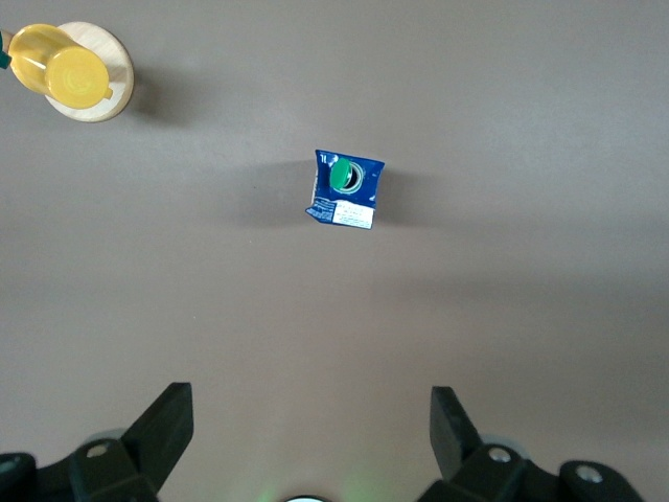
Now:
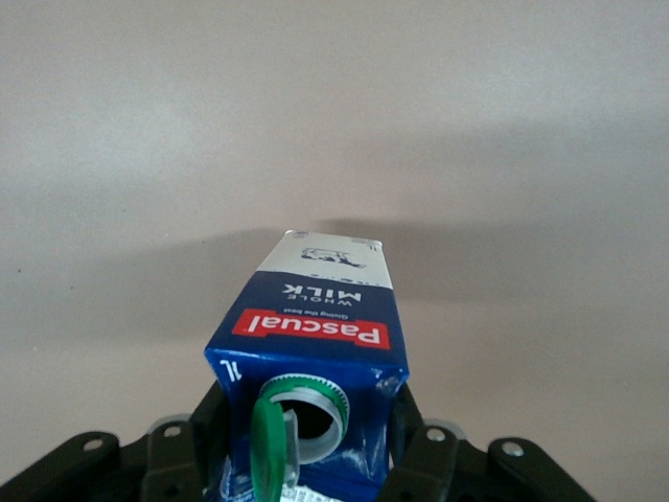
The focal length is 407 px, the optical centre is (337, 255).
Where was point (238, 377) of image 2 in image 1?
moved
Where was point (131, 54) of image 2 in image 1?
[355, 62]
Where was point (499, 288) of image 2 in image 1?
[558, 235]
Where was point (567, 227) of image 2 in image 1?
[606, 198]
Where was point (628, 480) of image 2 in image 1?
[637, 394]
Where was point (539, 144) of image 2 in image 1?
[592, 143]
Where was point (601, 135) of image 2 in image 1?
[632, 141]
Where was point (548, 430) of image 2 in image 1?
[582, 345]
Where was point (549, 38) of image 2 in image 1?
[604, 78]
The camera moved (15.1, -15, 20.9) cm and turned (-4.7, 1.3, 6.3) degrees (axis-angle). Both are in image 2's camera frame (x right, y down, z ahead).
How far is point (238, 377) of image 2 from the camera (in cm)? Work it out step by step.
Match in image 1: it moved, so can't triangulate
Depth ≈ 13.6 cm
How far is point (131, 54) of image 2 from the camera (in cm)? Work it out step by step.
Match in image 1: (355, 62)
Lens distortion: small
Without the rotation = (355, 62) rotated by (4.7, -1.3, -6.3) degrees = (322, 19)
Disparity in x = 322 - 131 = 191 px
Pixels from centre = 322 - 337 = -15 px
Depth = (focal length * move right - pixels from centre * move ahead) / disparity = (407 * 15.1 - (-15) * 20.9) / 191 = (6145.7 - (-313.5)) / 191 = 6459.2 / 191 = 33.8 cm
